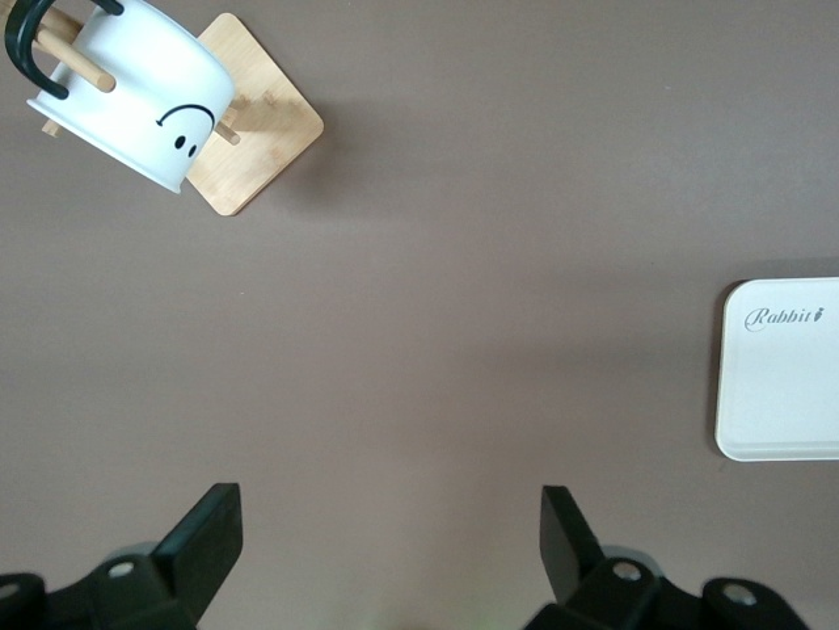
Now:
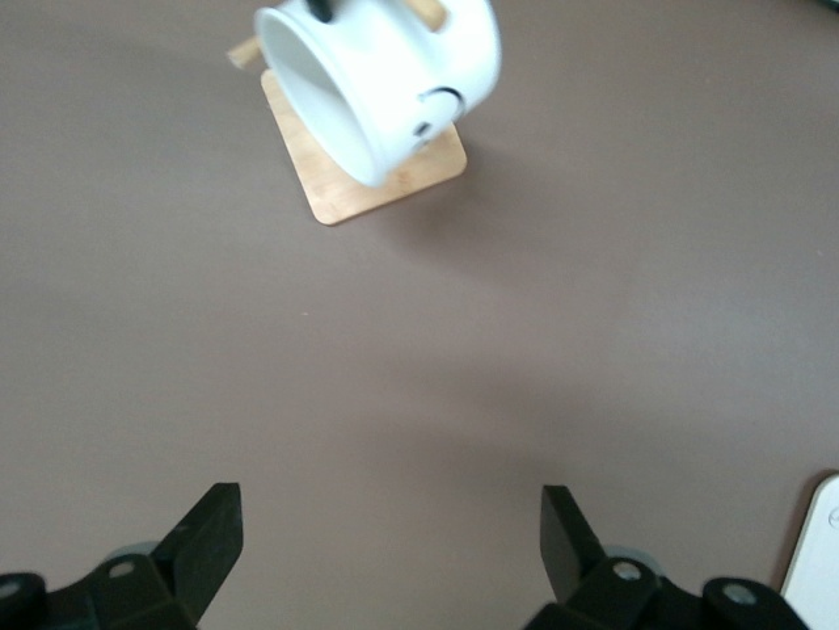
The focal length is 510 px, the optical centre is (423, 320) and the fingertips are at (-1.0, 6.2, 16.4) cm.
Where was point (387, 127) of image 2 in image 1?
[144, 155]
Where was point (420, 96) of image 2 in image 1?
[158, 122]
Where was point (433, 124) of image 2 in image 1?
[185, 135]
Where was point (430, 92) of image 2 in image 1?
[164, 116]
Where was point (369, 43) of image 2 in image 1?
[99, 103]
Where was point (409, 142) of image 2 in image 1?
[174, 156]
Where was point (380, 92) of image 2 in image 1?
[123, 134]
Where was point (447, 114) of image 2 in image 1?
[196, 123]
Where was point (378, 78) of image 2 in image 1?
[116, 125]
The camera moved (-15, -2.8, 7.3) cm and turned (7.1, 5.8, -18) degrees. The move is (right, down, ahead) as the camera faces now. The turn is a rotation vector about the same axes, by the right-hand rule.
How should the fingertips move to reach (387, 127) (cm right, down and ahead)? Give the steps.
In image 1: (144, 155)
Lens distortion: small
Corrected for the turn = (144, 155) rotated by (-7.1, -5.8, 18) degrees = (145, 128)
Shift in x = 145 - 387 = -242 px
Pixels from centre = 145 - 423 = -278 px
Depth = (focal length * move right - pixels from centre * move ahead) / shift = (510 * (-15) - (-278) * 7.3) / (-242) = (-7650 - (-2029.4)) / (-242) = -5620.6 / (-242) = 23.2 cm
Right of the camera = (x - centre x) * depth / focal length = (387 - 423) * 23.2 / 510 = -1.6 cm
Down from the camera = (y - centre y) * depth / focal length = (127 - 320) * 23.2 / 510 = -8.8 cm
Offset = (right, down, depth) - fingertips = (-1.6, -8.8, 23.2) - (-1.0, 6.2, 16.4) = (-0.6, -15.0, 6.8) cm
Would closing now pinch that exact spot? no
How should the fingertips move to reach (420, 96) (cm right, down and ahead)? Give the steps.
In image 1: (158, 122)
Lens distortion: small
Corrected for the turn = (158, 122) rotated by (-7.1, -5.8, 18) degrees = (171, 104)
Shift in x = 171 - 420 = -249 px
Pixels from centre = 171 - 423 = -252 px
Depth = (focal length * move right - pixels from centre * move ahead) / shift = (510 * (-15) - (-252) * 7.3) / (-249) = (-7650 - (-1839.6)) / (-249) = -5810.4 / (-249) = 23.3 cm
Right of the camera = (x - centre x) * depth / focal length = (420 - 423) * 23.3 / 510 = -0.1 cm
Down from the camera = (y - centre y) * depth / focal length = (96 - 320) * 23.3 / 510 = -10.2 cm
Offset = (right, down, depth) - fingertips = (-0.1, -10.2, 23.3) - (-1.0, 6.2, 16.4) = (0.9, -16.4, 6.9) cm
Would closing now pinch that exact spot? no
